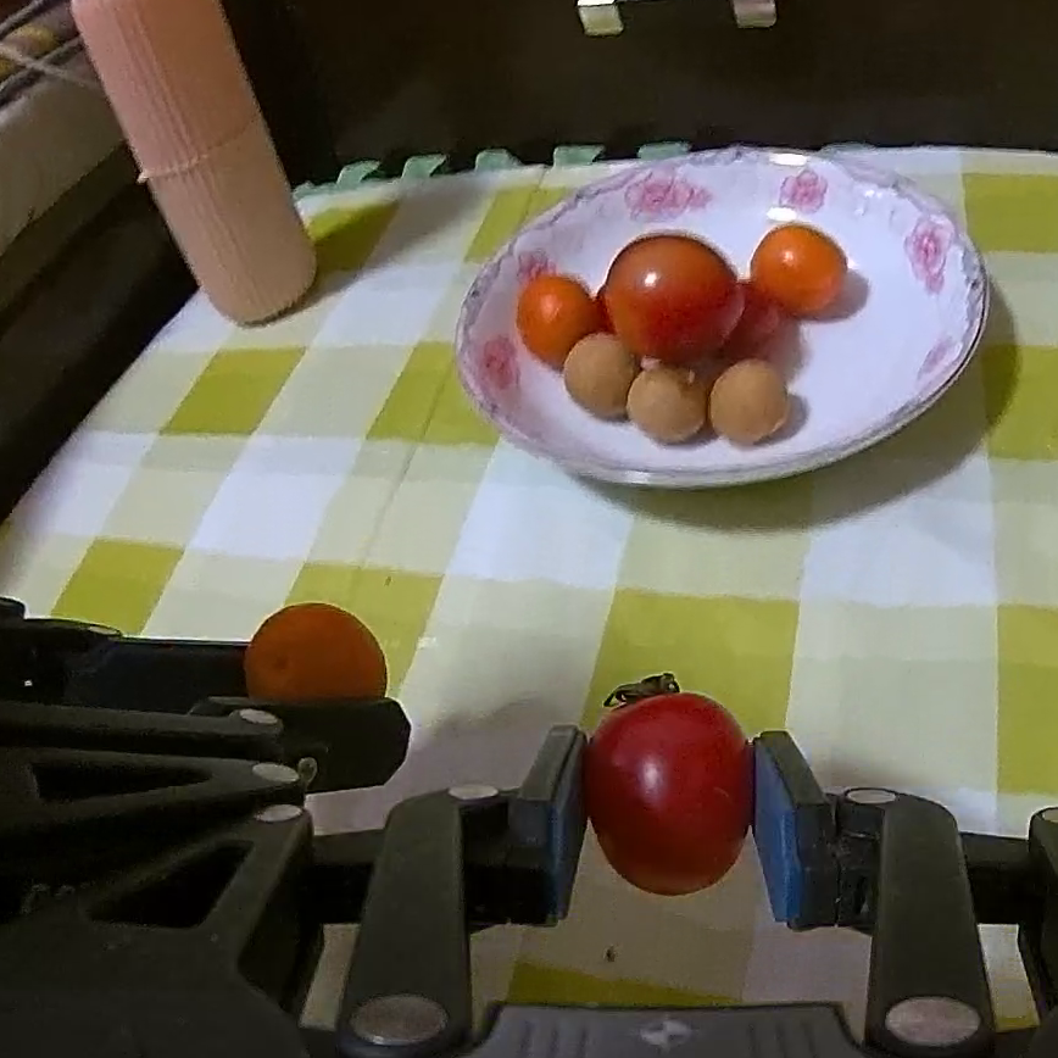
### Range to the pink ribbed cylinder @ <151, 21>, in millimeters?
The pink ribbed cylinder @ <151, 21> sits about 265 mm away.

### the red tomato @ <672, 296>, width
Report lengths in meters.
0.042 m, roughly.

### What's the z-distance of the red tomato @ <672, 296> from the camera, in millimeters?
Depth: 264 mm.

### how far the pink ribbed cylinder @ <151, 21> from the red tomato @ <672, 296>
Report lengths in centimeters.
It's about 23.4 cm.

